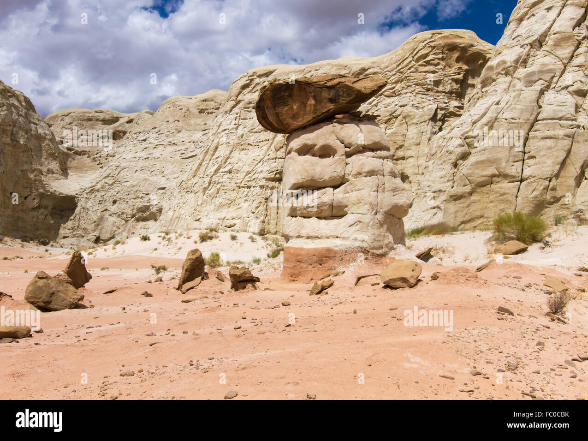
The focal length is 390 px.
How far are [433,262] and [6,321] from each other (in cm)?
933

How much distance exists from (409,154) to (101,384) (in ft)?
57.6

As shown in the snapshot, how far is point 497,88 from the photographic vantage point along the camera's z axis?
15471mm

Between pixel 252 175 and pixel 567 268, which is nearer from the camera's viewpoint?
pixel 567 268

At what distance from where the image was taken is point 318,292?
7291mm

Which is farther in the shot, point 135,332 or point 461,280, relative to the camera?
point 461,280

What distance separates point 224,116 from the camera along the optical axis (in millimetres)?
24560

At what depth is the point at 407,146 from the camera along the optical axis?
18804 mm

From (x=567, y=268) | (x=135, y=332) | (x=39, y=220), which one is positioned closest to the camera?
(x=135, y=332)

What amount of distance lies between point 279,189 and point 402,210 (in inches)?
457

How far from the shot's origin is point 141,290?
31.7 feet

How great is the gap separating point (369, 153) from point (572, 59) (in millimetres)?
10622

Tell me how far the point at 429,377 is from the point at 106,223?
27675 millimetres

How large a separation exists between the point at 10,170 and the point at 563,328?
30.0 metres

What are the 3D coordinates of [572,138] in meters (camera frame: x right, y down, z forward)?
(9.31, -2.74, 13.02)

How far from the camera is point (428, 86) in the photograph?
19.3 meters

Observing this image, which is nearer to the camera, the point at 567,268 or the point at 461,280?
the point at 461,280

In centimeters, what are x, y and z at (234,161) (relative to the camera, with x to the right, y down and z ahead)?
(-344, -340, 2242)

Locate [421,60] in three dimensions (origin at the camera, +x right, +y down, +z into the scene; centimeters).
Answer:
(645, -809, 1962)

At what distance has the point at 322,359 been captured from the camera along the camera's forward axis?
3603 millimetres

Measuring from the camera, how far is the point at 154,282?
1109 cm

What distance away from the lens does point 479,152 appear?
14.5 metres

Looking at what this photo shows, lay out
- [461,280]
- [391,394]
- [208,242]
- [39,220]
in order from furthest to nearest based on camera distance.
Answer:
[39,220]
[208,242]
[461,280]
[391,394]
